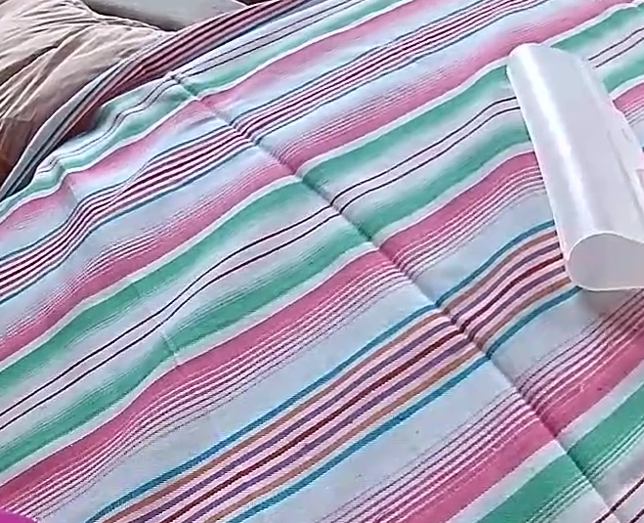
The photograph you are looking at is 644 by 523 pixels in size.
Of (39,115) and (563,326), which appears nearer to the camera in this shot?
(563,326)

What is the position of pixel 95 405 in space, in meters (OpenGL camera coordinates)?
(-0.094, -0.059, -0.231)

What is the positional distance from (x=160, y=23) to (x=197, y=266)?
37.2 centimetres

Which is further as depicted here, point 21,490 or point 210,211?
point 210,211

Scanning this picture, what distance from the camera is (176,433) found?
0.213 meters

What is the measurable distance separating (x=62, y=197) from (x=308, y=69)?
0.579 ft

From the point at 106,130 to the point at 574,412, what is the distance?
0.335 meters

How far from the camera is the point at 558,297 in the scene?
22.7 cm

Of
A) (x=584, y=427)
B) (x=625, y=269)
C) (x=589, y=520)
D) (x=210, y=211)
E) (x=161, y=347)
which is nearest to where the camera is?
(x=589, y=520)

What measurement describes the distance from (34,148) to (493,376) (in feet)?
1.126

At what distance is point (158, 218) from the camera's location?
1.000ft

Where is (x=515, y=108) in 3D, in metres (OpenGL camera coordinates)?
(0.110, 0.086, -0.314)

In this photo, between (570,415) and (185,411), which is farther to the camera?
(185,411)

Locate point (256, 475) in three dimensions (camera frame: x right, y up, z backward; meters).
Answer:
(-0.021, -0.073, -0.197)

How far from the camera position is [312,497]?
0.189 m

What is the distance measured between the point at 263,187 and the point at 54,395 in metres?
0.143

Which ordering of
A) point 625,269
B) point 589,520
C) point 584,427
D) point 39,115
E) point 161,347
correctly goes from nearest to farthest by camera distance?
point 589,520 < point 584,427 < point 625,269 < point 161,347 < point 39,115

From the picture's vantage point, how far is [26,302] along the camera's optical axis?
11.21 inches

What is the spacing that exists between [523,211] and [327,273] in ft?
0.307

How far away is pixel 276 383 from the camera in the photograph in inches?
8.85

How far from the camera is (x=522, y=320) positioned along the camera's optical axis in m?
0.221

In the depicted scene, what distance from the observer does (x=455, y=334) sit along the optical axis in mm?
224

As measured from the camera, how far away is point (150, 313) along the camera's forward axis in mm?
262
